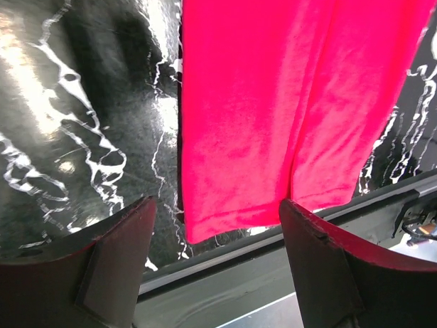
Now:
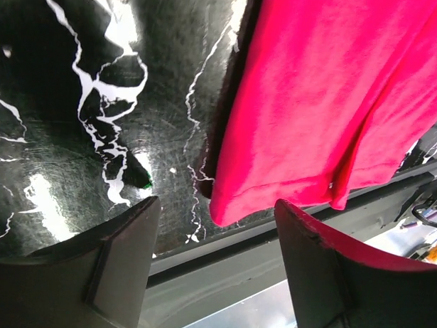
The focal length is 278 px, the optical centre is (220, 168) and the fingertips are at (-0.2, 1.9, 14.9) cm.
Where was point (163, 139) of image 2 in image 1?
[143, 190]
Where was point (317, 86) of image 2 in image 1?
[241, 145]
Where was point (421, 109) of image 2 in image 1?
[353, 144]
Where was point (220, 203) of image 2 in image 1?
[188, 227]
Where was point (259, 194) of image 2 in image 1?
[220, 220]
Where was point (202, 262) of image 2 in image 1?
[198, 276]
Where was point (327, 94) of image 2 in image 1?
[251, 149]
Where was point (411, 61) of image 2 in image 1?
[310, 119]
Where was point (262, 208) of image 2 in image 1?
[227, 230]
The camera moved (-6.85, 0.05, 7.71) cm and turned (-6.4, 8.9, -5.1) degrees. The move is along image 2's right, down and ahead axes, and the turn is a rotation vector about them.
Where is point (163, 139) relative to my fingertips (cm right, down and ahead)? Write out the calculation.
Same point in image 1: (143, 190)
Lens distortion: small
With the camera's turn undone = (143, 190) rotated by (6.4, -8.9, 5.1) degrees = (94, 150)
Parallax in x = 94 - 163 = -69 px
Pixels from centre = 94 - 220 = -126 px
Depth = (focal length · move right - pixels from centre · move ahead) / parallax = (278 · (-6.85) - (-126) · 7.71) / (-69) = (-1904.3 - (-971.46)) / (-69) = -932.84 / (-69) = 13.5 cm
Right of the camera = (x - centre x) · depth / focal length = (163 - 220) · 13.5 / 278 = -2.8 cm
Down from the camera = (y - centre y) · depth / focal length = (139 - 168) · 13.5 / 278 = -1.4 cm
From the fingertips = (right, down, depth) - fingertips = (-2.8, -1.4, 13.5) - (-0.2, 1.9, 14.9) = (-2.6, -3.3, -1.4) cm
Between the fingers? no
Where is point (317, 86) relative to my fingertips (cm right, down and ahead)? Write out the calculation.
Same point in image 1: (241, 145)
Lens distortion: small
With the camera's turn undone = (241, 145) rotated by (6.4, -8.9, 5.1) degrees = (201, 113)
Parallax in x = 201 - 317 = -116 px
Pixels from centre = 201 - 220 = -19 px
Depth = (focal length · move right - pixels from centre · move ahead) / parallax = (278 · (-6.85) - (-19) · 7.71) / (-116) = (-1904.3 - (-146.49)) / (-116) = -1757.81 / (-116) = 15.2 cm
Right of the camera = (x - centre x) · depth / focal length = (317 - 220) · 15.2 / 278 = 5.3 cm
Down from the camera = (y - centre y) · depth / focal length = (86 - 168) · 15.2 / 278 = -4.5 cm
From the fingertips = (right, down, depth) - fingertips = (5.3, -4.5, 15.2) - (-0.2, 1.9, 14.9) = (5.5, -6.4, 0.3) cm
Between the fingers? no
